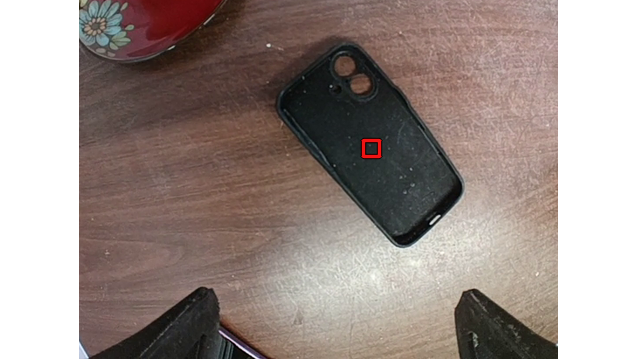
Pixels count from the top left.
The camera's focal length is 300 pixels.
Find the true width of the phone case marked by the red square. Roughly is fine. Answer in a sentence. To fit around the phone case marked by the red square, the fingers should spread 8 centimetres.
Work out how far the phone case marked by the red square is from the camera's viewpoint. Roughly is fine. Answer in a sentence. Along the camera's viewing axis, the phone case marked by the red square is 21 centimetres out.
